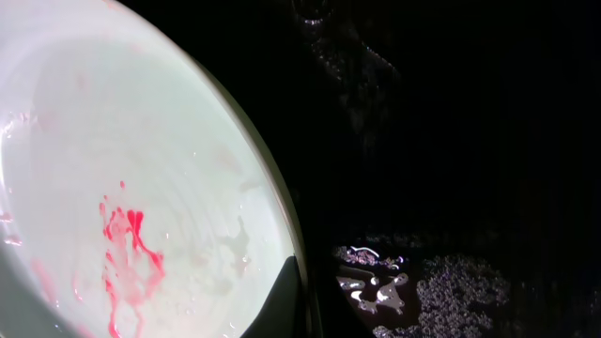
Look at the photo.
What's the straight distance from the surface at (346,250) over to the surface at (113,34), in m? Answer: I get 0.107 meters.
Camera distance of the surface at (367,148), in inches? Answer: About 3.7 inches.
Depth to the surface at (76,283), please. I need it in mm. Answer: Its depth is about 146 millimeters.
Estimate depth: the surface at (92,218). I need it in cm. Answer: Approximately 13.0 centimeters.
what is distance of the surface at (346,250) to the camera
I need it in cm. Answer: I'd say 10.4 centimeters.
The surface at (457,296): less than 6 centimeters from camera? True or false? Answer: false
